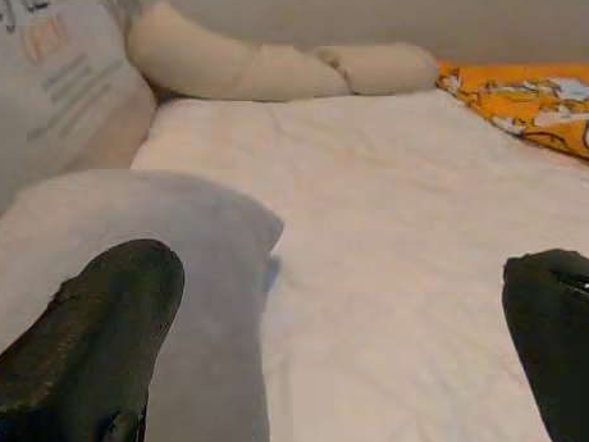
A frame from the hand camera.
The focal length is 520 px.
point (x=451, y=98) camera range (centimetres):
123
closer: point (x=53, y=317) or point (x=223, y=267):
point (x=53, y=317)
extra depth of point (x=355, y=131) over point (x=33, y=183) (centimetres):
43
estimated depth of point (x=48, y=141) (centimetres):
63
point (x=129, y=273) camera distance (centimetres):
8
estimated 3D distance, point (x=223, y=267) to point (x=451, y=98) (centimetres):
101
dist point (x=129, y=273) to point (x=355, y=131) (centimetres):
95
